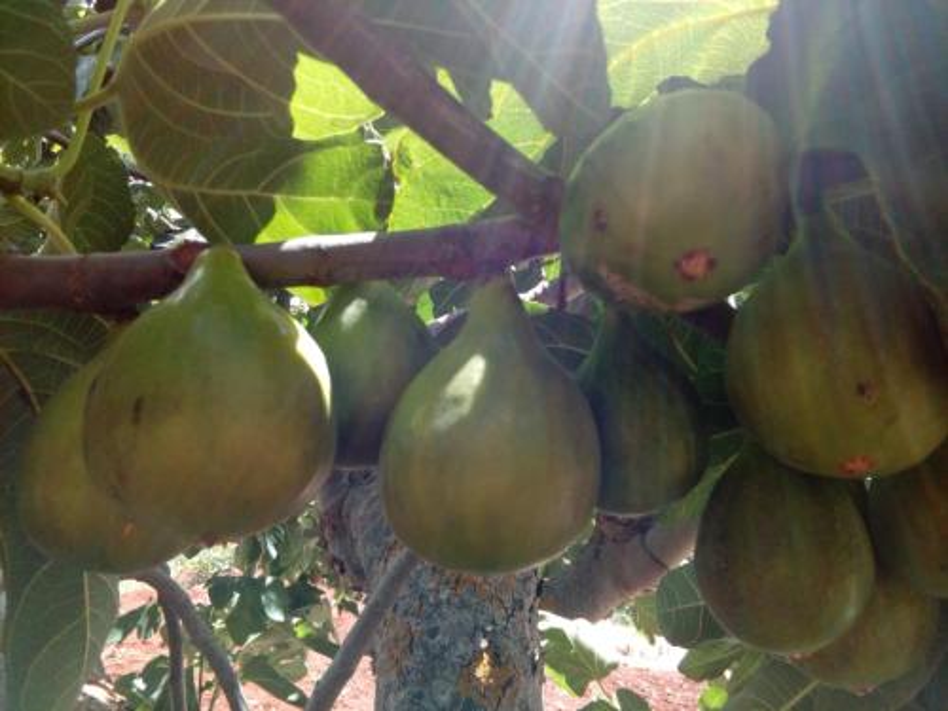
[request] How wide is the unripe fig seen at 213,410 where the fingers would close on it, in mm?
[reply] Approx. 52 mm
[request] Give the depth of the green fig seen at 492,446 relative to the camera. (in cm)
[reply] Approx. 34.8 cm
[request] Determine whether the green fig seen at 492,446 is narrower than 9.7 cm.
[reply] Yes
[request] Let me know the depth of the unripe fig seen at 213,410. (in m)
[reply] Approx. 0.343 m
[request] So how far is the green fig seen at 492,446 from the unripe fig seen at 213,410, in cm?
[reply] Approx. 6.0 cm
